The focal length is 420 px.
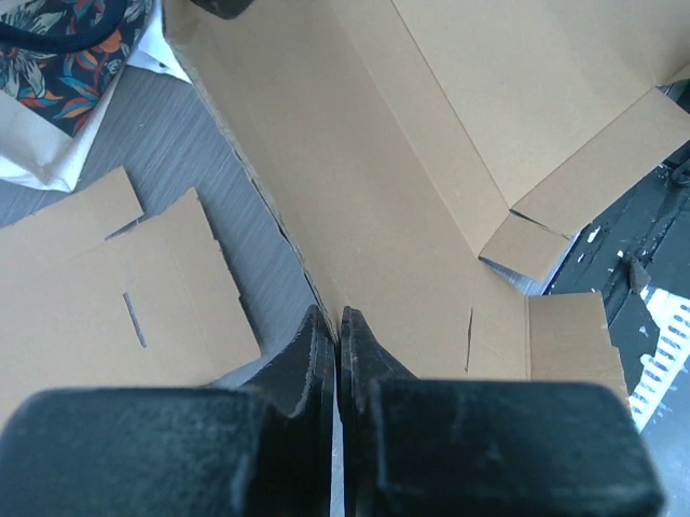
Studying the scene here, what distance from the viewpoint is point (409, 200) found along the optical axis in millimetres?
282

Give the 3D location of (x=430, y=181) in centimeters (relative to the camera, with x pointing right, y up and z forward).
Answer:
(6.4, 6.0, 32.2)

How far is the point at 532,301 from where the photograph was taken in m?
0.382

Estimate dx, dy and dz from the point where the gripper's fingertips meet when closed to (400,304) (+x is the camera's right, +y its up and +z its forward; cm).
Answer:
(3.5, -0.7, 9.7)

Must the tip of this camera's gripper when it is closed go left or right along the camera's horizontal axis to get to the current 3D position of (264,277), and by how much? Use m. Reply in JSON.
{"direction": "left", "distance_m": 0.077}

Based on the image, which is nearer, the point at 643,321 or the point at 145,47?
the point at 643,321

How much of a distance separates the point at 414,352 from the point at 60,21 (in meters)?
0.392

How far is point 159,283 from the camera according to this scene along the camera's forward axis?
16.81 inches

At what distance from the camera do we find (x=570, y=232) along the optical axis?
36.0 centimetres

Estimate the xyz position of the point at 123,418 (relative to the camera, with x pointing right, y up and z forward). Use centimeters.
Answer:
(-1.7, -1.2, 3.2)

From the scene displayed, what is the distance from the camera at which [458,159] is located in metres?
0.353

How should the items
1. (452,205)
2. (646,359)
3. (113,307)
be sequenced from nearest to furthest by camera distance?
(452,205) → (646,359) → (113,307)

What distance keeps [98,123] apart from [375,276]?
1.287ft

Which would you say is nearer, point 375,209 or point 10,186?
point 375,209

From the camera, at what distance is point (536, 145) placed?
380mm

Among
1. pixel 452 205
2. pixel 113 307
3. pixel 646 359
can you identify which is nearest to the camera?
pixel 452 205

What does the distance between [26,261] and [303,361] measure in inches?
19.00

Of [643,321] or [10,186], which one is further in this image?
[10,186]

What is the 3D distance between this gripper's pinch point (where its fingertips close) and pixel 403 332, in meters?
0.105

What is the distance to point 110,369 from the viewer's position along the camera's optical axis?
0.425 meters

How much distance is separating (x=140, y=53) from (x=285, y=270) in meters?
0.283

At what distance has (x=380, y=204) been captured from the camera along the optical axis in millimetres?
246

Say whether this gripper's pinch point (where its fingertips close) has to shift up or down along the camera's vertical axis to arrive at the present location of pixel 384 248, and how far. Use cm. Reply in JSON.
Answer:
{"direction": "up", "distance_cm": 2.5}

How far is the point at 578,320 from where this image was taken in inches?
14.14

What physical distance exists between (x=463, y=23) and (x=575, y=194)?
17.5cm

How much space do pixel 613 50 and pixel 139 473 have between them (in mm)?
473

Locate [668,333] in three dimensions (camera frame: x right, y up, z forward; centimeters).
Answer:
(28.4, -6.4, 36.8)
